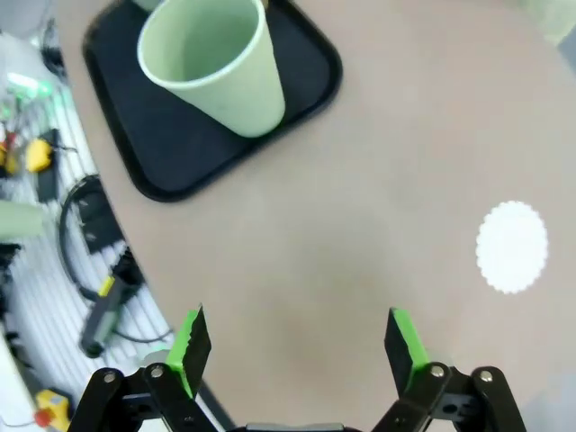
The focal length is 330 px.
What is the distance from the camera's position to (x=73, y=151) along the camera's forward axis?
20.64 inches

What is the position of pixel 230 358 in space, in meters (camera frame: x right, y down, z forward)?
(-0.063, 0.142, 0.328)

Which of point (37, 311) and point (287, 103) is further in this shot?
point (37, 311)

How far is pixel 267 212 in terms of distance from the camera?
326mm

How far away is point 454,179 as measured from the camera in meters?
0.301

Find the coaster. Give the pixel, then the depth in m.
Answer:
[512,246], 0.291 m

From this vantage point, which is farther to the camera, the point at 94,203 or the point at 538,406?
the point at 94,203

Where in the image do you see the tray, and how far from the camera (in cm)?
[181, 145], 33.7 cm

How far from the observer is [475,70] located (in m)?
0.296

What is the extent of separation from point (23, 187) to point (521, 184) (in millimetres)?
881

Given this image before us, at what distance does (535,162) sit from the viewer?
0.286 meters

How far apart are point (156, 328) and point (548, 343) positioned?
0.577 meters

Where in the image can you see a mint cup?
(217, 63)

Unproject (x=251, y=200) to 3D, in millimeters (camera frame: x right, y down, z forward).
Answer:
(-38, -26, 328)

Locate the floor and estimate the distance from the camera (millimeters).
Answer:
(48, 310), 536 millimeters

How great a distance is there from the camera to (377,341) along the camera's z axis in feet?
1.016

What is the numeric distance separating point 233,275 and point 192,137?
0.511 feet

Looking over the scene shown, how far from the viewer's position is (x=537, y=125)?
28.5cm

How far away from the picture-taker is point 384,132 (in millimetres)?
311

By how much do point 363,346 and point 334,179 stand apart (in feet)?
0.565

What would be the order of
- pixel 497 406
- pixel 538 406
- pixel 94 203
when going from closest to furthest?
pixel 497 406
pixel 538 406
pixel 94 203
